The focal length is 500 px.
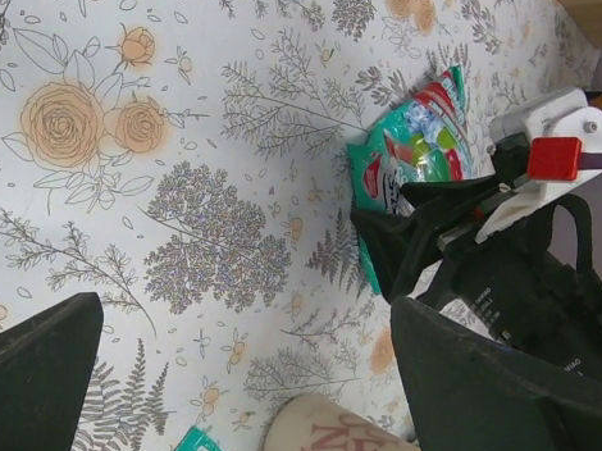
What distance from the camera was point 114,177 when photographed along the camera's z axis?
9.88 inches

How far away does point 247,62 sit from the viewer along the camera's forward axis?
0.302 metres

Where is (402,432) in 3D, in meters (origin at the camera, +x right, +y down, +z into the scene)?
(0.112, 0.228, 0.558)

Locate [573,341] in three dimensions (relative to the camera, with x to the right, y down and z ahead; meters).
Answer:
(0.141, 0.061, 0.273)

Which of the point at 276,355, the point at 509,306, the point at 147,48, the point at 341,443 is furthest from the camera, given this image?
the point at 276,355

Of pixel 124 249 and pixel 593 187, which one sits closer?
pixel 124 249

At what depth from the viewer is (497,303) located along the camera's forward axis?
0.297 metres

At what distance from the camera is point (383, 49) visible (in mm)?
400

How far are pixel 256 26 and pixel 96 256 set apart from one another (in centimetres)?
16.5

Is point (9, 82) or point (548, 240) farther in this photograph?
point (548, 240)

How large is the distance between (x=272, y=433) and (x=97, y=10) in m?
0.305

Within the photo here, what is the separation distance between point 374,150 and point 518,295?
15.3cm

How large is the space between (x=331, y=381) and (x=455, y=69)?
29.0 centimetres

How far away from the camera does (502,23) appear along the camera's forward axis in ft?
1.774

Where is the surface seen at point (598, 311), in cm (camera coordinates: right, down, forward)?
(14.7, 4.3, 26.3)

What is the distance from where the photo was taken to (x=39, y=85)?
216 mm

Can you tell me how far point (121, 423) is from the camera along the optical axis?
0.917 ft

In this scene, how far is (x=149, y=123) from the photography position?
0.260 m

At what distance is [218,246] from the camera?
311mm

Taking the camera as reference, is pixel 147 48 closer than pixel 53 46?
No

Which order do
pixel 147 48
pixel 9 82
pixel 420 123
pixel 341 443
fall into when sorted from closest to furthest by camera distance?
pixel 9 82, pixel 147 48, pixel 341 443, pixel 420 123

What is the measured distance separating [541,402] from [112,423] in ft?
0.853

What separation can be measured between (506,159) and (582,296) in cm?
9.1
